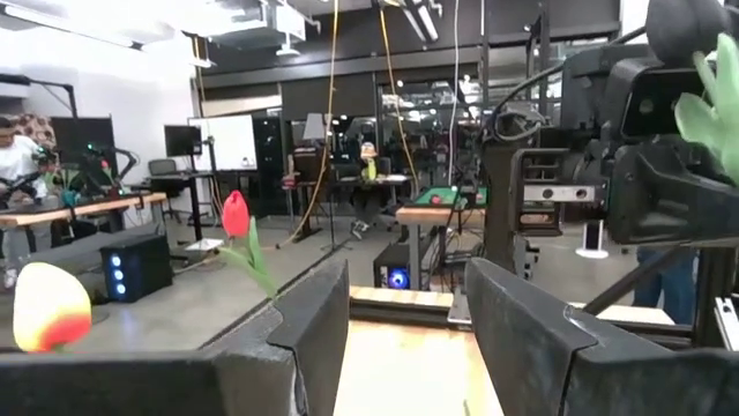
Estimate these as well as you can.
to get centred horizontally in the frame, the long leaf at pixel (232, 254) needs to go right.
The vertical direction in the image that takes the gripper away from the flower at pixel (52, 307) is up.
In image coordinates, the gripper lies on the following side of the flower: right.
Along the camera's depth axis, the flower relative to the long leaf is closer.
